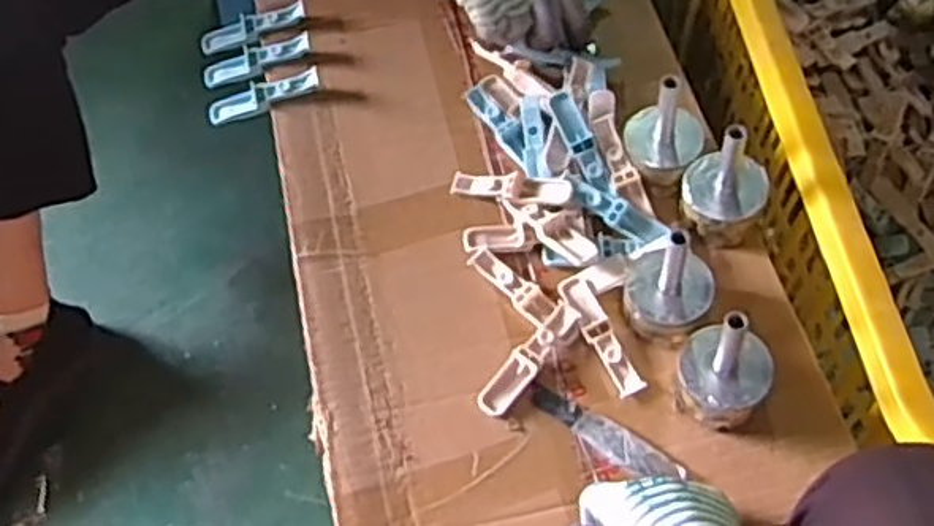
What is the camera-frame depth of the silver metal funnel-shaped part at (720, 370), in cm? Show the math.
Opposite edges: (691, 335), (747, 420)
Physical size across the line of sight ~ 6.5 cm
Size in the image = sqrt((747 - 691)**2 + (420 - 335)**2) = 102 px
Focal length ~ 930 px
Distance from the camera = focal length * physical size / size in the image = 930 * 6.5 / 102 = 59.3 cm
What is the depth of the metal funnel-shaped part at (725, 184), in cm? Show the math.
Opposite edges: (762, 165), (697, 233)
Physical size across the line of sight ~ 6.6 cm
Size in the image = sqrt((762 - 697)**2 + (233 - 165)**2) = 94 px
Distance from the camera = focal length * physical size / size in the image = 930 * 6.6 / 94 = 65.3 cm
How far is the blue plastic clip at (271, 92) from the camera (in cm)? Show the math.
Opposite edges: (208, 119), (318, 73)
Physical size across the line of sight ~ 9.6 cm
Size in the image = sqrt((318 - 208)**2 + (119 - 73)**2) = 119 px
Distance from the camera = focal length * physical size / size in the image = 930 * 9.6 / 119 = 75.0 cm
